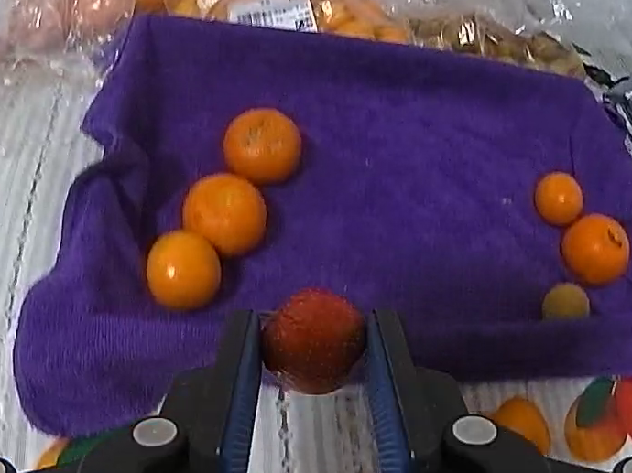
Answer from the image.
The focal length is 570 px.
- 3D dist the small red fruit @ (317, 333) to the purple towel @ (408, 201): 0.210m
- breadth of the small red fruit @ (317, 333): 0.020m
- more distant of the purple towel / the small yellow fruit @ (566, 300): the purple towel
